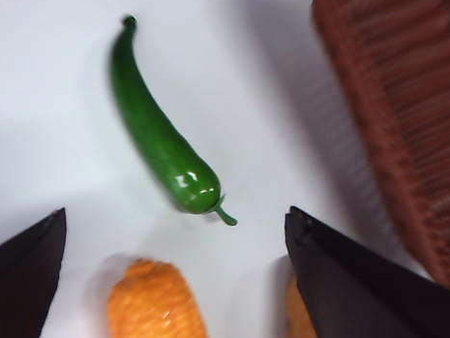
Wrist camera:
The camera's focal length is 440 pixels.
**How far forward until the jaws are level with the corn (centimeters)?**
5.6

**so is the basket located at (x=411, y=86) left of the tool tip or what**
no

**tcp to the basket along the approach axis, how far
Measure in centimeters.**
24.6

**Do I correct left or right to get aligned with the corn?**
left

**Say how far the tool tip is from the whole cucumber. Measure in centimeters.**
16.2

